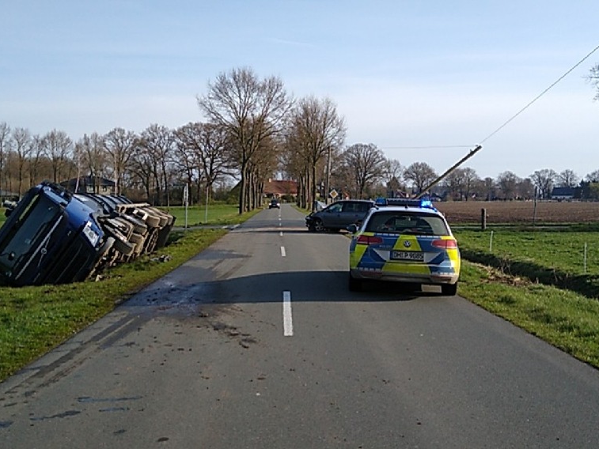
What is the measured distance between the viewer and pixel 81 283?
46.2ft

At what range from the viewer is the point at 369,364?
7.15 meters

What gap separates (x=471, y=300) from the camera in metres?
11.9

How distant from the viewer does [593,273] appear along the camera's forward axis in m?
16.1

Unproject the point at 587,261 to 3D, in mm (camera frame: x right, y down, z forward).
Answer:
(7660, 978, 19087)

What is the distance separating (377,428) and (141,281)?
385 inches

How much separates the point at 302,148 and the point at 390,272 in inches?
2275

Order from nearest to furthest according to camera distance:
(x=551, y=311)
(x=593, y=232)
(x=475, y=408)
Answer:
(x=475, y=408), (x=551, y=311), (x=593, y=232)

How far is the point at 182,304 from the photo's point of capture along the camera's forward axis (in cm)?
1106

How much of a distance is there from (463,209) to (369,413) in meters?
71.2

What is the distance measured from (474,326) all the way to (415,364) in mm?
2523

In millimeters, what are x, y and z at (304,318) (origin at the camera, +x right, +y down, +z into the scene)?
(64, 1280, 9766)

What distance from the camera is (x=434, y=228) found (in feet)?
39.5

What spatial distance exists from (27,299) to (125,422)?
24.1 ft

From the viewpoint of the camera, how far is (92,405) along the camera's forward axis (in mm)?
5656

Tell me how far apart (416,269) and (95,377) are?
250 inches

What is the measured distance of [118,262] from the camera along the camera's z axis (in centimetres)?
1752

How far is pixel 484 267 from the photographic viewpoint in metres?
18.6

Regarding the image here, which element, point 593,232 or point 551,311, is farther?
point 593,232

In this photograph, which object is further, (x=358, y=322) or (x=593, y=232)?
(x=593, y=232)

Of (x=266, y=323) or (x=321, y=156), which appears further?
(x=321, y=156)

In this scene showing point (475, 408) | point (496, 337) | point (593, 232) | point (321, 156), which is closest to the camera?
point (475, 408)

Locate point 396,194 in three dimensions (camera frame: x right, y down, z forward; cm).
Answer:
(654, -207, 4855)
